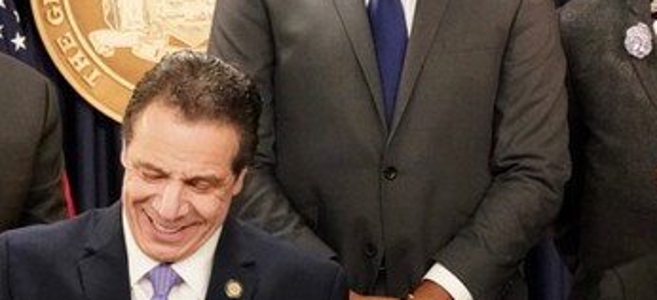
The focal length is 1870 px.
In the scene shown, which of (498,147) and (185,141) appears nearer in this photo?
(185,141)

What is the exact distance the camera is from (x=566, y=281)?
6.23m

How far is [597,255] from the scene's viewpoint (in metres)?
3.93

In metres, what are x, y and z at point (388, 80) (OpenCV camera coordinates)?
(0.12, -0.14, 3.85)

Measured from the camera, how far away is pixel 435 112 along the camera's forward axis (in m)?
3.78

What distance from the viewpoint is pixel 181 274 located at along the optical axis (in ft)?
10.3

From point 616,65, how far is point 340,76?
60cm

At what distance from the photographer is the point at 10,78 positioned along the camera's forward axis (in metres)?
4.11

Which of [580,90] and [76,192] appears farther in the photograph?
[76,192]

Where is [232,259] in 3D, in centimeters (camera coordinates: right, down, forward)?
(-16, 19, 317)

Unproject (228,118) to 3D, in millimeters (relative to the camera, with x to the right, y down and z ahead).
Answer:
(-166, -52, 3109)

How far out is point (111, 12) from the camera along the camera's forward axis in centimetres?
597

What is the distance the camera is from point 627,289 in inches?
128

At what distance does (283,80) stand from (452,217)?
0.45 meters

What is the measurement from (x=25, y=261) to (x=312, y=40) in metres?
0.91

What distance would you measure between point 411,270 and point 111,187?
251 cm

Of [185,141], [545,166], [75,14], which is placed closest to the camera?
[185,141]

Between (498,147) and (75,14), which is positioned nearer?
(498,147)

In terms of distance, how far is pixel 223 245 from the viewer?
3196 millimetres

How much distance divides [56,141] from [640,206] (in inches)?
50.8

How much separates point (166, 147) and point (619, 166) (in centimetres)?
120

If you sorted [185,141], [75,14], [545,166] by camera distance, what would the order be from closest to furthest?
[185,141], [545,166], [75,14]

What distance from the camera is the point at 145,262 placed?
3.16 metres
